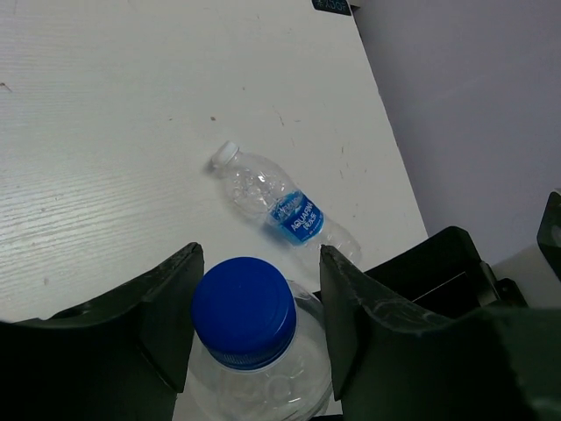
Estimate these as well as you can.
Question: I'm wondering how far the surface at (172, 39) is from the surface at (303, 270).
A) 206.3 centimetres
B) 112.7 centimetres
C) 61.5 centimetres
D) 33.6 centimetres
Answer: D) 33.6 centimetres

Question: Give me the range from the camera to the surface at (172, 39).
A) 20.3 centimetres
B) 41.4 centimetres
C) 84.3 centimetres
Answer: B) 41.4 centimetres

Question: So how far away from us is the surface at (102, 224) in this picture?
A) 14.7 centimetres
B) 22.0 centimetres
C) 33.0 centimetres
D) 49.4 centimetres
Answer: C) 33.0 centimetres

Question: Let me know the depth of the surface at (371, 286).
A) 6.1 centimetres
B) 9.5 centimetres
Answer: B) 9.5 centimetres

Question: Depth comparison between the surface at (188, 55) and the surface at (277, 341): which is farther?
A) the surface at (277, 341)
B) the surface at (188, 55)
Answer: B) the surface at (188, 55)

